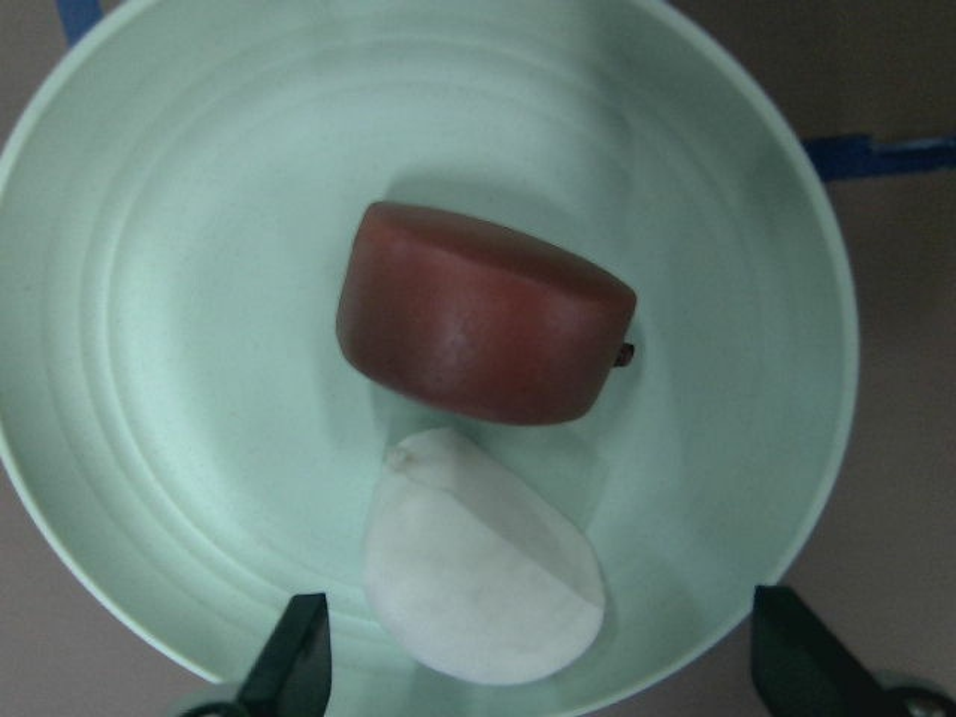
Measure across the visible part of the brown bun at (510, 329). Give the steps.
Real size ≈ 6.5 cm
Opposite edges: (345, 278), (625, 365)
Apparent size = sqrt((625 - 345)^2 + (365 - 278)^2) = 293 px
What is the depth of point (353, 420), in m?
0.18
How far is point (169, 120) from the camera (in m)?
0.15
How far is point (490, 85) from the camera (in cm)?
15.0
